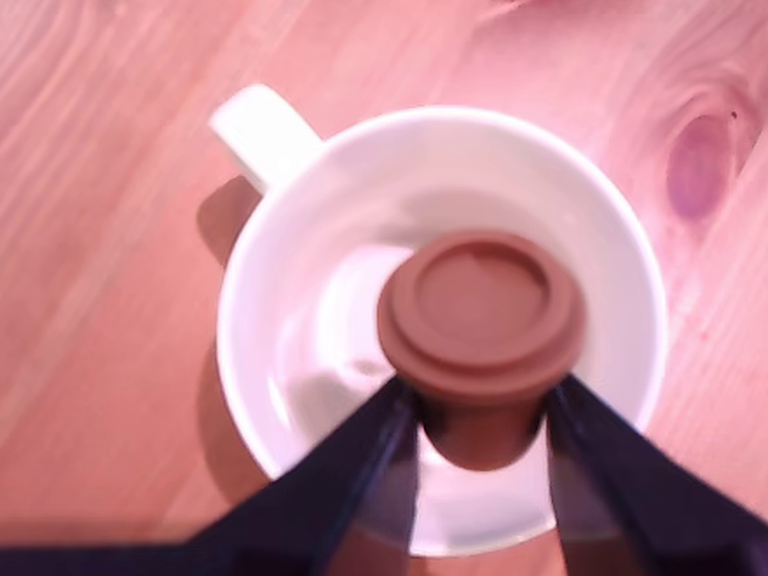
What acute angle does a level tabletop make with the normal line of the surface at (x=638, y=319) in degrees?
Around 38 deg
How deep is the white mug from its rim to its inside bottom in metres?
Around 0.073 m
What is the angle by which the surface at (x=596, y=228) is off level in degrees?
Around 58 deg
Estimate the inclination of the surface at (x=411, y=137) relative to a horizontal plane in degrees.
Around 70 deg
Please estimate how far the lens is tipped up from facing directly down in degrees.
Around 7 deg
